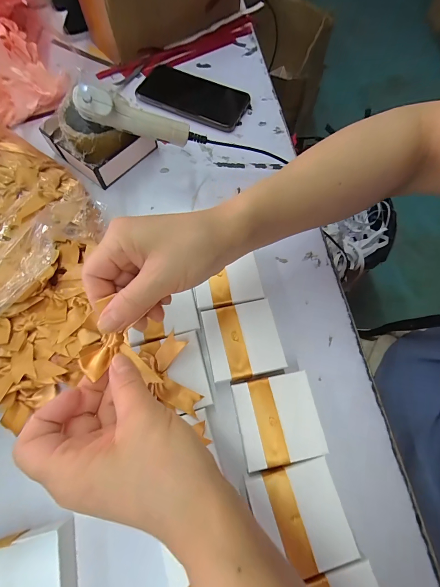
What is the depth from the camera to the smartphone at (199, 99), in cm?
40.6
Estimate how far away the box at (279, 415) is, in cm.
25.3
